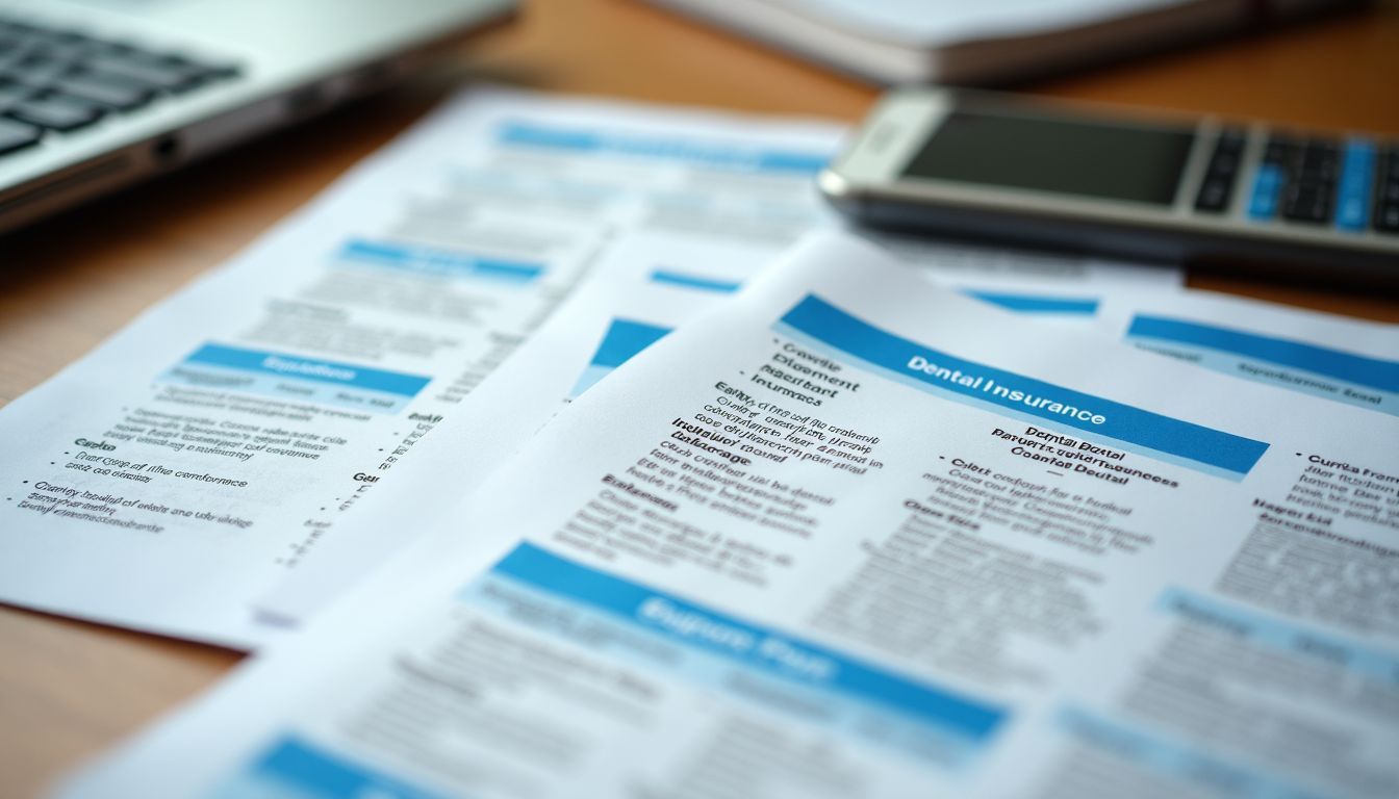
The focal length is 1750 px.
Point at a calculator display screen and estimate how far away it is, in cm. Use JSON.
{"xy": [1057, 155], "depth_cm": 33.2}
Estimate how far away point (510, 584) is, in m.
0.241
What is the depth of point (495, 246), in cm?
33.0
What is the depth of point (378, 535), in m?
0.253
